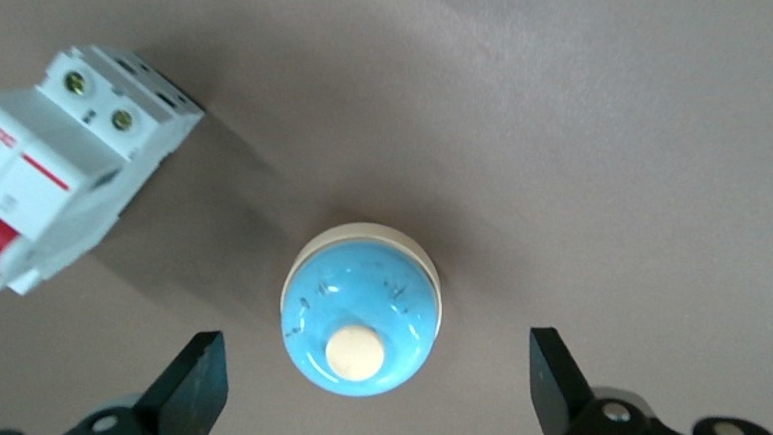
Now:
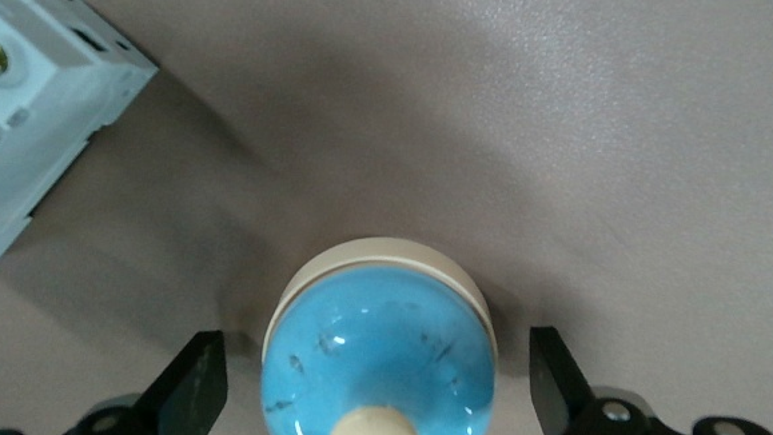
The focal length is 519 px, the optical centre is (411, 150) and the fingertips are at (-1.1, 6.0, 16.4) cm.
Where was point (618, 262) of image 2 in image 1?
[525, 235]
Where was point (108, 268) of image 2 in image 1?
[172, 250]
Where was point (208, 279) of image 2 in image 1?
[242, 255]
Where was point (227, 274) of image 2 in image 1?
[255, 251]
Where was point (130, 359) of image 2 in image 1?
[186, 315]
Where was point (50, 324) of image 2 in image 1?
[131, 290]
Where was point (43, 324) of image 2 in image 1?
[126, 291]
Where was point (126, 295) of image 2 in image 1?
[185, 268]
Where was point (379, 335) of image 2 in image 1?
[357, 283]
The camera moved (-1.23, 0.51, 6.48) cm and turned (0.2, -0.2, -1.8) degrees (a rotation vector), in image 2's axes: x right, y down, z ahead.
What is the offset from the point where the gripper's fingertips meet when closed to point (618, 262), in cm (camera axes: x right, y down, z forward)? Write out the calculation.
In image 1: (525, 235)
Lens distortion: small
Corrected for the turn = (525, 235) rotated by (-0.2, 0.2, 1.8) degrees = (524, 240)
Parallax in x = 524 − 618 = -94 px
Pixels from centre = 524 − 411 = 113 px
Depth = (focal length × move right − pixels from centre × move ahead) / parallax = (519 × (-1.23) − 113 × 6.48) / (-94) = (-638.37 − 732.24) / (-94) = -1370.61 / (-94) = 14.6 cm
Right of the camera = (x − centre x) × depth / focal length = (618 − 411) × 14.6 / 519 = 5.8 cm
Down from the camera = (y − centre y) × depth / focal length = (262 − 150) × 14.6 / 519 = 3.2 cm
From the fingertips = (right, down, depth) − fingertips = (5.8, 3.2, 14.6) − (-1.1, 6.0, 16.4) = (6.9, -2.8, -1.8) cm
Between the fingers? no
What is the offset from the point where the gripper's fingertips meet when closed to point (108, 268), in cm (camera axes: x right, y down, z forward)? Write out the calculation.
In image 1: (172, 250)
Lens distortion: small
Corrected for the turn = (172, 250) rotated by (-0.2, 0.2, 1.8) degrees = (171, 244)
Parallax in x = 171 − 108 = 63 px
Pixels from centre = 171 − 411 = -240 px
Depth = (focal length × move right − pixels from centre × move ahead) / parallax = (519 × (-1.23) − (-240) × 6.48) / 63 = (-638.37 − (-1555.2)) / 63 = 916.83 / 63 = 14.6 cm
Right of the camera = (x − centre x) × depth / focal length = (108 − 411) × 14.6 / 519 = -8.5 cm
Down from the camera = (y − centre y) × depth / focal length = (268 − 150) × 14.6 / 519 = 3.3 cm
From the fingertips = (right, down, depth) − fingertips = (-8.5, 3.3, 14.6) − (-1.1, 6.0, 16.4) = (-7.4, -2.7, -1.8) cm
Between the fingers? no
